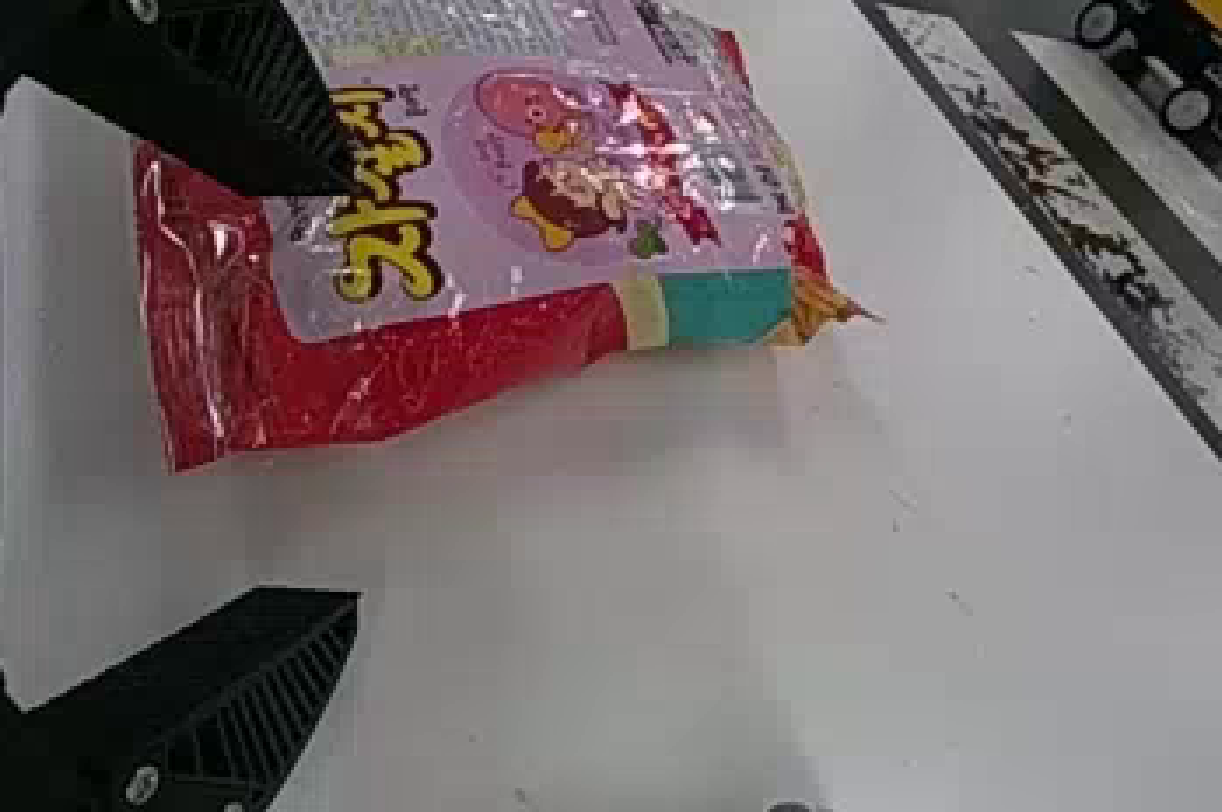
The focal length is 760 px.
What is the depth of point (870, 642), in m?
0.243
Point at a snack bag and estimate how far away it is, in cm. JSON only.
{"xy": [568, 225], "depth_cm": 21.5}
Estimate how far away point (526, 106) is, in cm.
22.6
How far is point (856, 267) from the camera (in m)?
0.356
